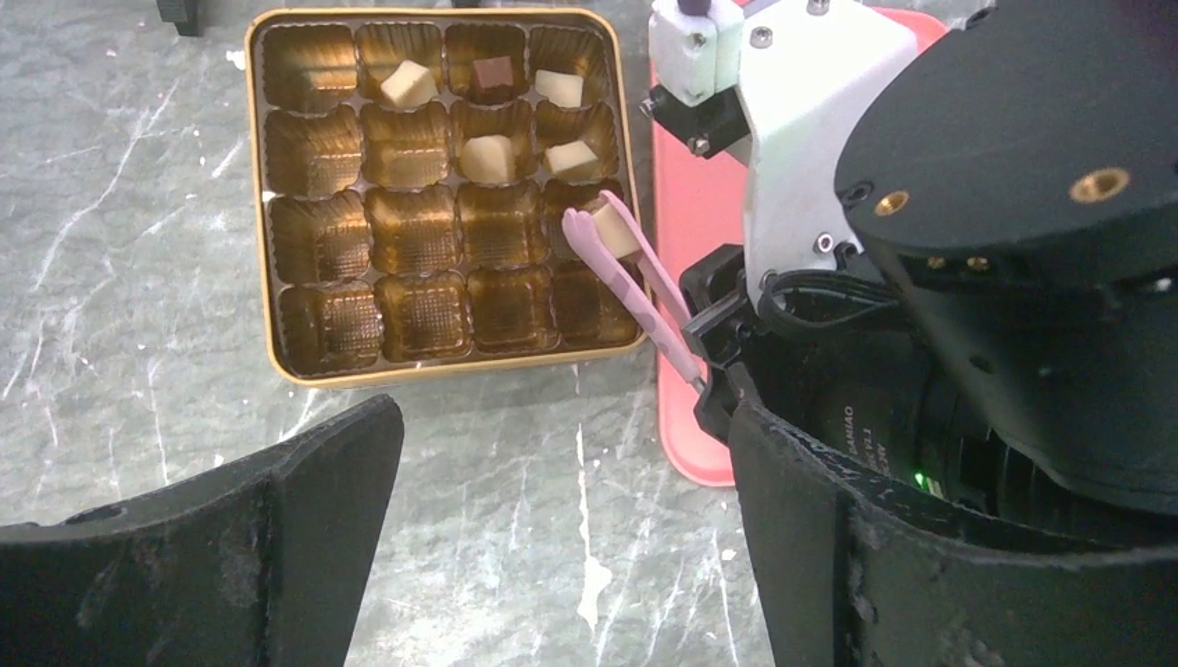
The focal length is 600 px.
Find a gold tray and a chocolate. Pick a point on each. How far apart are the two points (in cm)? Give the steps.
Gold tray: at (427, 281), depth ≈ 32.1 cm
Chocolate: at (492, 82), depth ≈ 31.7 cm
Offset across the image ≈ 11.1 cm
Depth offset = 32.1 − 31.7 = 0.4 cm
Total distance = √(offset across the image² + depth offset²) = √(11.1² + 0.4²) = 11.1 cm
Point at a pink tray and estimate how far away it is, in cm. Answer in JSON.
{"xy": [698, 184], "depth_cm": 37.1}
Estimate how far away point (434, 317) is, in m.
0.331
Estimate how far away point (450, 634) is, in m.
0.323
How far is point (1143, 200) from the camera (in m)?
0.056
